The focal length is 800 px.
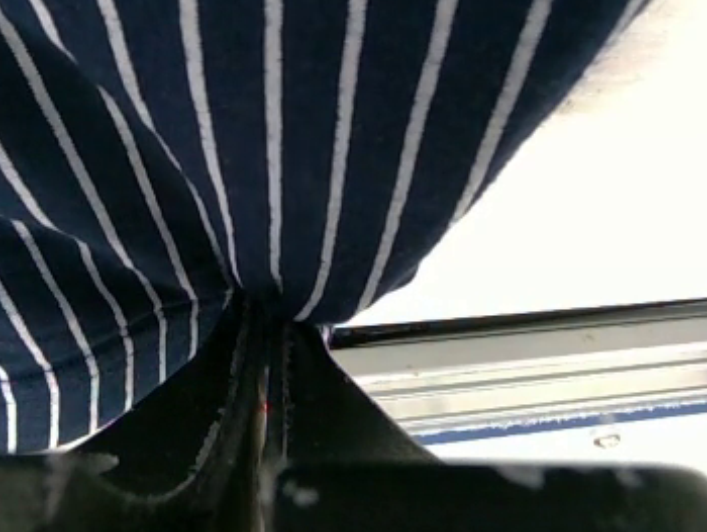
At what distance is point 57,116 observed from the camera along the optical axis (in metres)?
0.10

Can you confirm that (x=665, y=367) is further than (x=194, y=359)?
Yes

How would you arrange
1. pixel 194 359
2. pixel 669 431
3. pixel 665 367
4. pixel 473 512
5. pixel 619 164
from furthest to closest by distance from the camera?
pixel 669 431 → pixel 665 367 → pixel 619 164 → pixel 194 359 → pixel 473 512

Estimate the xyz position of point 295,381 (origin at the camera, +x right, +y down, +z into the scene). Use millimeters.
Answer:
(-7, 14, 98)

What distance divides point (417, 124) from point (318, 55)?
0.054 feet

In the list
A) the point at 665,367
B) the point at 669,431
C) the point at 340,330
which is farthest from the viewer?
the point at 669,431

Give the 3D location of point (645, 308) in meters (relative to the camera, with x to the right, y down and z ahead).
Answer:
(0.089, 0.013, 0.250)

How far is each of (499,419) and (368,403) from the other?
203 millimetres

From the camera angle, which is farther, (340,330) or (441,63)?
(340,330)

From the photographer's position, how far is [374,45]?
0.283ft

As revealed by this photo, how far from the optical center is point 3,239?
119mm

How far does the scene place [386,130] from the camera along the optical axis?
97 millimetres

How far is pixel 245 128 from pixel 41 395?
75 millimetres

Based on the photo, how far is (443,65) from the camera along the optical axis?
0.294 feet

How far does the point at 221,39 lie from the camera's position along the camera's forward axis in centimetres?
8.4

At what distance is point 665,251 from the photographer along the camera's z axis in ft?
0.59

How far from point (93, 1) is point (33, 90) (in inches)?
0.82

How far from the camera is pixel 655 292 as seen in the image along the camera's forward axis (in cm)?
20.0

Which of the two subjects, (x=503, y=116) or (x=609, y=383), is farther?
(x=609, y=383)

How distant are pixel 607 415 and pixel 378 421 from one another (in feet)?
0.79

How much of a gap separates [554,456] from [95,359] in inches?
9.43

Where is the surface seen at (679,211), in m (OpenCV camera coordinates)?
(0.066, -0.011, 0.164)

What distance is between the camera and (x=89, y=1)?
8.1cm
